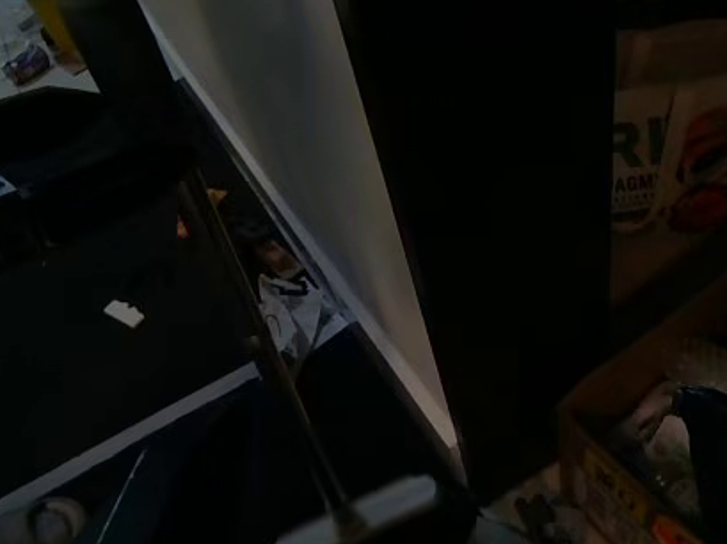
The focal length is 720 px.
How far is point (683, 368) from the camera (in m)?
0.715
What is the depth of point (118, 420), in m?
0.992
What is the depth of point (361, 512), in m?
0.749
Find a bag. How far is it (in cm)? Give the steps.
Position in the image: (692, 82)
Edges: (688, 232), (694, 22)
Span in the image = sqrt((694 - 688)^2 + (232 - 22)^2) = 210 px
True span: about 25.9 cm
Distance = focal length * true span / span in the image = 720 * 25.9 / 210 = 88.8 cm
